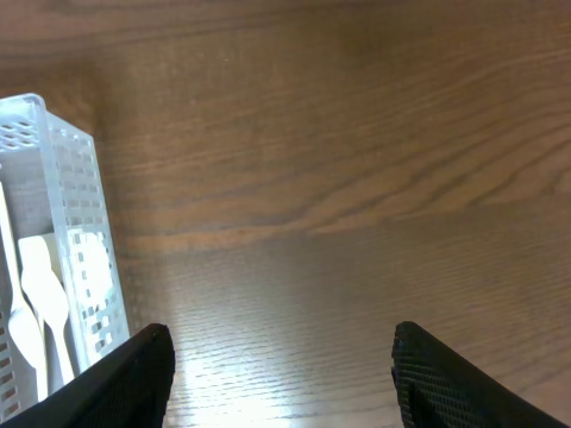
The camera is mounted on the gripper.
camera range to pixel column 344, row 102 - 13.6 in
pixel column 371, row 184 depth estimate - 13.6 in
pixel column 301, row 146 camera distance - 13.6 in
Euclidean distance pixel column 395, row 171 to pixel column 142, row 67 - 9.7 in
camera depth of pixel column 234, row 134 - 13.6 in
